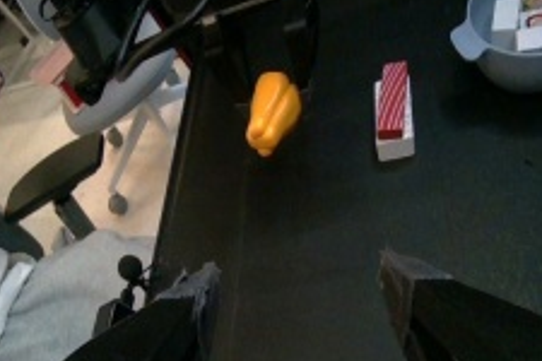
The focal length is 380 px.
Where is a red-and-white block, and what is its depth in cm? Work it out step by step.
Pixel: (391, 95)
Edge pixels: (377, 111), (411, 109)
Span in the image = √((411 - 377)² + (111 - 109)²) = 34 px
Real span ≈ 3.2 cm
Distance = focal length × real span / span in the image = 380 × 3.2 / 34 = 35.8 cm
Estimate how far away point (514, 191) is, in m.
0.31
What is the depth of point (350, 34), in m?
0.48
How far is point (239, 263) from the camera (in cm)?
38.2
